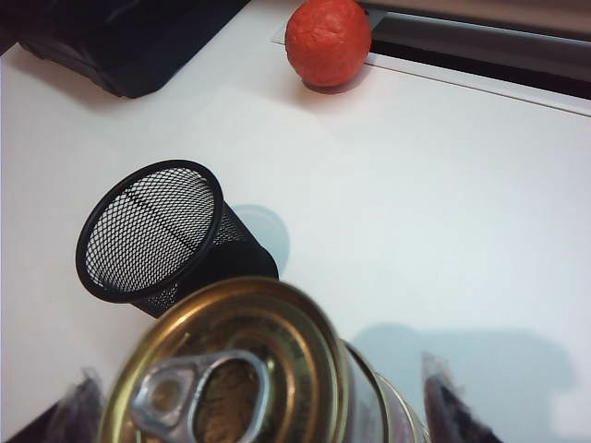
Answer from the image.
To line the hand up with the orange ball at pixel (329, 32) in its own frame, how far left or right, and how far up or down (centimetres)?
You'd move 2.5 cm to the right and 3.4 cm up.
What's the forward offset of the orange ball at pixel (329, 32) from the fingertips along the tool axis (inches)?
About 11.9 in along the axis.
